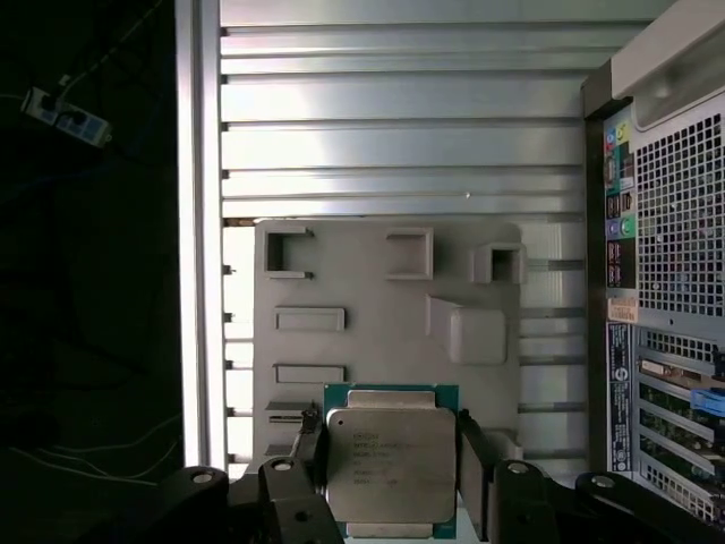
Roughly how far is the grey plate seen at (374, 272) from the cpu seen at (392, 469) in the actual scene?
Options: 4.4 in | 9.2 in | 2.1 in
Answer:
9.2 in
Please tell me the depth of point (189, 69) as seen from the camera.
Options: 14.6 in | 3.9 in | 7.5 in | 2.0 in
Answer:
14.6 in
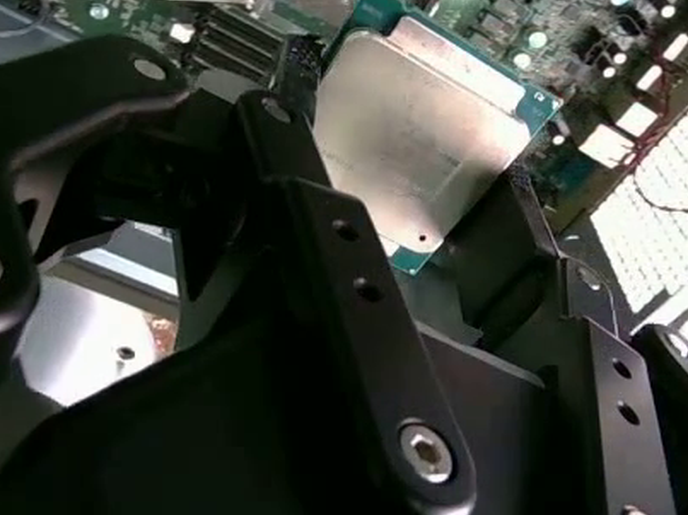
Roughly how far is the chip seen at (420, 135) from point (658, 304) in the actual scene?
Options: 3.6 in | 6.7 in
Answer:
6.7 in
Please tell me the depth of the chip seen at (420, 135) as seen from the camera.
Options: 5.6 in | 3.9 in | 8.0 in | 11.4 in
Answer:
5.6 in
